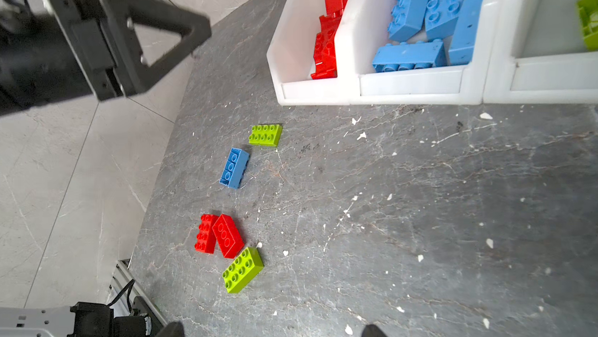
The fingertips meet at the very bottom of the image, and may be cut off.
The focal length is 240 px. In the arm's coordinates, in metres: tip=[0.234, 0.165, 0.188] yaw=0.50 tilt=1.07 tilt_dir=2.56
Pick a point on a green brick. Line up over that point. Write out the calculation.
Green brick: at (245, 267)
Going straight down, the gripper lands at: (396, 319)
Gap right in the picture: about -0.181 m
Gap up in the picture: about 0.060 m
Picture right, in the arm's axes = (cos(yaw), sin(yaw)) = (cos(0.50), sin(0.50)) = (0.878, 0.479)
Picture up, in the arm's axes = (-sin(yaw), cos(yaw)) = (-0.479, 0.878)
Move = gap right * picture right + gap up * picture up = -0.181 * (0.878, 0.479) + 0.060 * (-0.479, 0.878) = (-0.188, -0.034) m
Target = tip + move = (0.234, 0.165) + (-0.188, -0.034) = (0.046, 0.131) m
Length of the move = sqrt((-0.188)^2 + (-0.034)^2) = 0.191 m
Lined up to begin with (within 0.02 m)? 0.191 >= 0.02, so no
